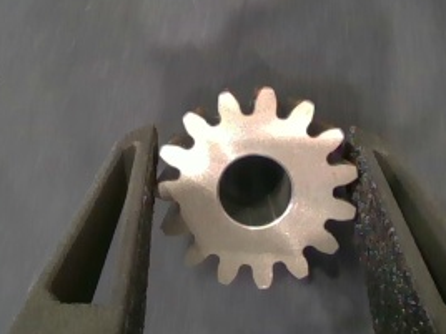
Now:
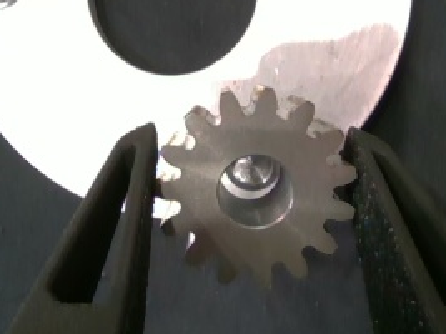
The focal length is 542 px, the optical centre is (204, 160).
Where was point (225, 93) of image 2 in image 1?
moved
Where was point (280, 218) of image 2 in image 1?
moved
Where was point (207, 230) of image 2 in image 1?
moved
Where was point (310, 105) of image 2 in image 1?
moved
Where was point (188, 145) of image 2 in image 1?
moved
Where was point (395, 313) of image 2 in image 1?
on the gripper
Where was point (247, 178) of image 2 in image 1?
moved
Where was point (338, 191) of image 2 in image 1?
on the gripper
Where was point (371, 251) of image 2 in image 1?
on the gripper
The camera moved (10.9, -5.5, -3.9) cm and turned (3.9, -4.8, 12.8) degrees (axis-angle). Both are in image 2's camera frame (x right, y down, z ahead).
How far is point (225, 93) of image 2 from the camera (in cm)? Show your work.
Match in image 1: it moved, so can't triangulate
Depth by eye ≈ 10.9 cm
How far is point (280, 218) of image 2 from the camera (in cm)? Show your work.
Match in image 1: it moved, so can't triangulate
Depth by eye ≈ 10.9 cm
